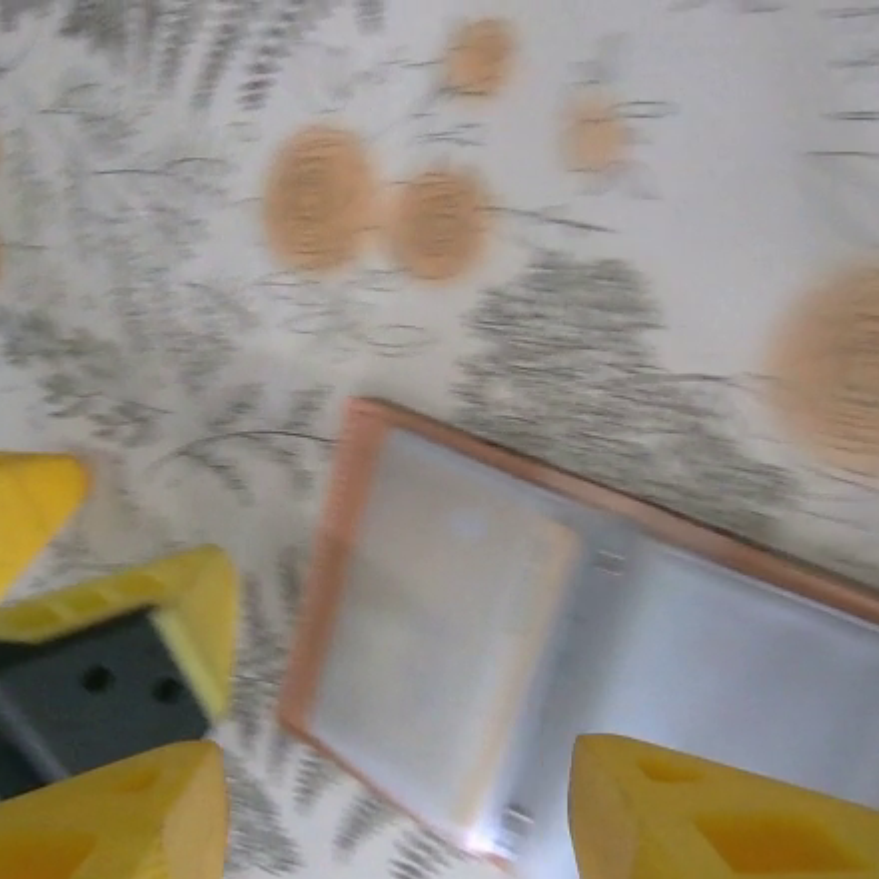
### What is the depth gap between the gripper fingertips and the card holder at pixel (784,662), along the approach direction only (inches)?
Approximately 2.4 in.

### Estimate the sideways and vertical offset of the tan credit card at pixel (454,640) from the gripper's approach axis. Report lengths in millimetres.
Go 17 mm to the right and 54 mm down.

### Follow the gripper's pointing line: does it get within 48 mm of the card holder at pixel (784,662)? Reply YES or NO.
NO

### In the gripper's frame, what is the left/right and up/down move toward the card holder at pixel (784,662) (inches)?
The sideways and vertical offset from the gripper's axis to the card holder at pixel (784,662) is 3.2 in to the right and 1.2 in down.

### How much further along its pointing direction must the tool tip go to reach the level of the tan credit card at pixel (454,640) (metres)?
It's 0.100 m.

